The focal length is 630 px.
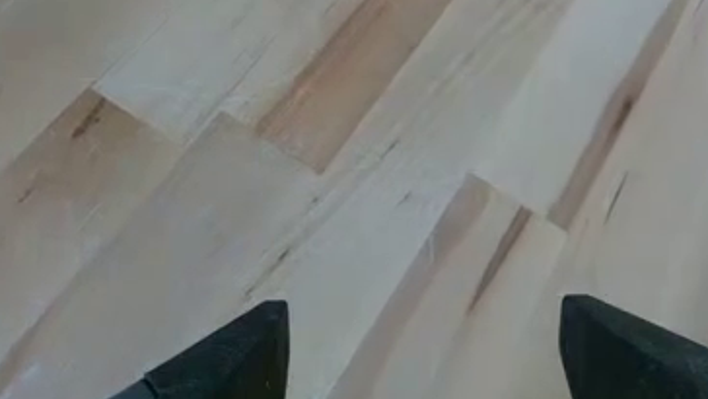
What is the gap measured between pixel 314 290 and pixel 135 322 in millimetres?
57

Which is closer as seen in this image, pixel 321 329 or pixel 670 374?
pixel 670 374

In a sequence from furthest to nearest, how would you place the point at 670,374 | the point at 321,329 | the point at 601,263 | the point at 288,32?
the point at 288,32 > the point at 601,263 > the point at 321,329 > the point at 670,374

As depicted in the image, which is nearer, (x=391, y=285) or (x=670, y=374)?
(x=670, y=374)

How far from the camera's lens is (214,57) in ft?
0.785

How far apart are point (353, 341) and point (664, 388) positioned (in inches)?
5.46

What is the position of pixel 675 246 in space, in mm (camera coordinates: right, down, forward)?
(122, 18, 236)

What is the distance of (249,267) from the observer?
209mm

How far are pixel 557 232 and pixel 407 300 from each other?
0.208ft

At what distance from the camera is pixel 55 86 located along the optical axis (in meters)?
0.226

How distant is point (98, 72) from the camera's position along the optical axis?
23.0cm

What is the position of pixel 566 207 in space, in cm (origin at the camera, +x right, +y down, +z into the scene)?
(8.0, 0.3, 23.5)

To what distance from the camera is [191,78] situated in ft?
0.770

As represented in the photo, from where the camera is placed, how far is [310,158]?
22.8cm

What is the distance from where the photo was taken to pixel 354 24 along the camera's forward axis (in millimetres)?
255

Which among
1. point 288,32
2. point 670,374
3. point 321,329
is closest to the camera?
point 670,374

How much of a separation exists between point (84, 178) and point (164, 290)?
0.049 metres

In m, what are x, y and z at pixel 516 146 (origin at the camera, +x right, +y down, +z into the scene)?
(0.063, -0.020, 0.243)

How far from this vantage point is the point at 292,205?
0.723 ft

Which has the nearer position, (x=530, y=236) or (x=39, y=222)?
(x=39, y=222)

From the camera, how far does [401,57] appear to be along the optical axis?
252 millimetres

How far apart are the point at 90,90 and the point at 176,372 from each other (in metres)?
0.179

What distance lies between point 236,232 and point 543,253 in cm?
10.9
